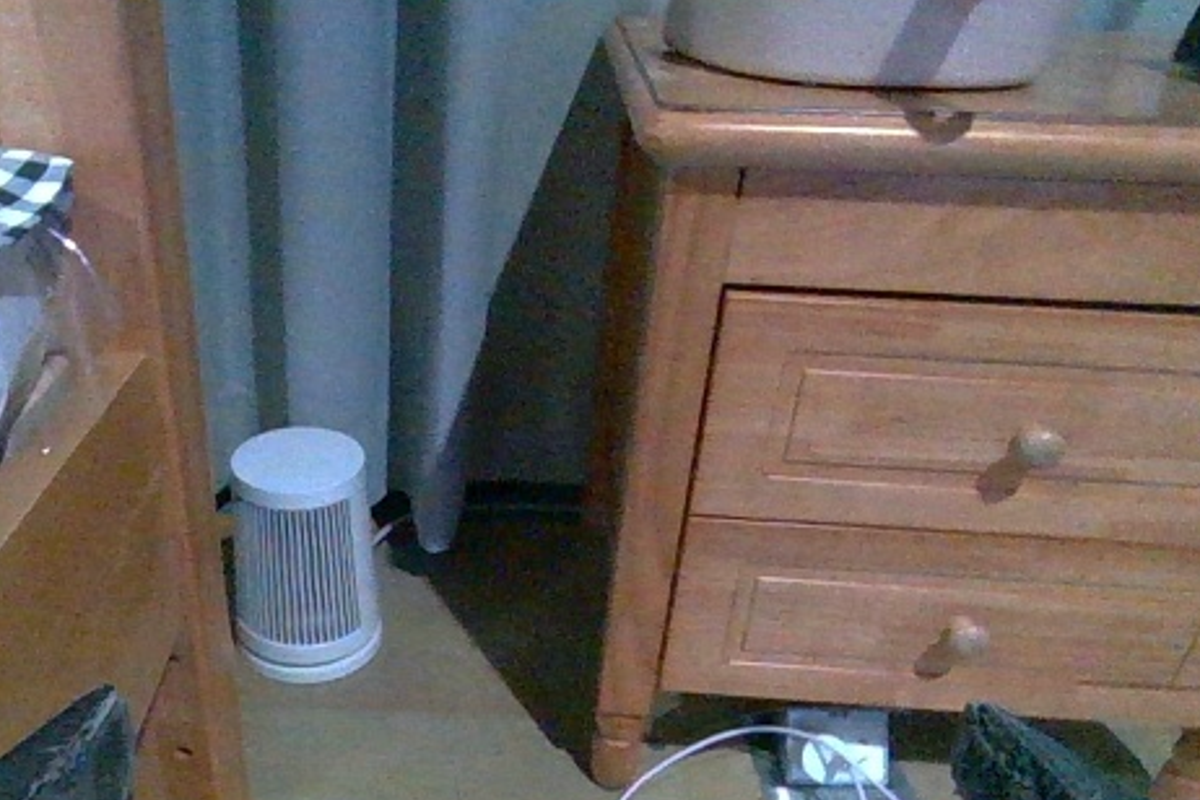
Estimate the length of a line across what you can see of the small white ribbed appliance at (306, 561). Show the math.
True span ≈ 22.6 cm
Opposite edges: (303, 426), (310, 681)
Span in pixels = sqrt((310 - 303)^2 + (681 - 426)^2) = 255 px
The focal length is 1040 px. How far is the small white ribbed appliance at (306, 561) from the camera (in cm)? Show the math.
Depth = focal length * true span / span in pixels = 1040 * 22.6 / 255 = 92.2 cm
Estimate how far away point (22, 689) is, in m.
0.361
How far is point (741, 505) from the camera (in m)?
0.635
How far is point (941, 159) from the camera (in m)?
0.507
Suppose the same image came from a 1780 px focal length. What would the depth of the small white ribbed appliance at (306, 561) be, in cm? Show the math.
Depth = focal length * true span / span in pixels = 1780 * 22.6 / 255 = 157.8 cm
